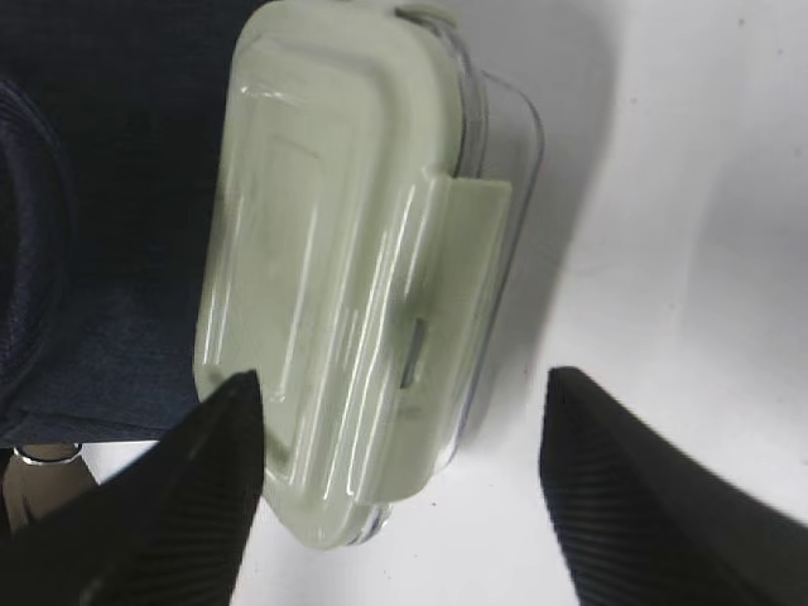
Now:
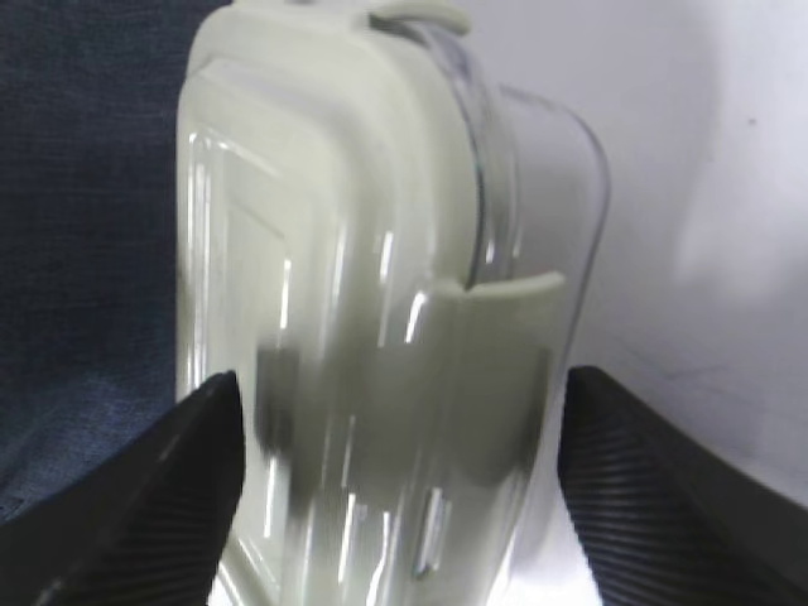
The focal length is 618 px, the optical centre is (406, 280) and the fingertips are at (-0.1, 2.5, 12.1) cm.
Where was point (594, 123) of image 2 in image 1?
[533, 101]
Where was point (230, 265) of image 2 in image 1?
[266, 186]
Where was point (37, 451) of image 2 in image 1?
[52, 363]
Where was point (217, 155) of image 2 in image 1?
[264, 103]
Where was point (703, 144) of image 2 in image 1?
[604, 116]
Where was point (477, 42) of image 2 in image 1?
[458, 35]
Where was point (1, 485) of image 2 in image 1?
[9, 397]
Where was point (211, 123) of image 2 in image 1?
[260, 79]
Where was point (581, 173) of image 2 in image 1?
[524, 135]
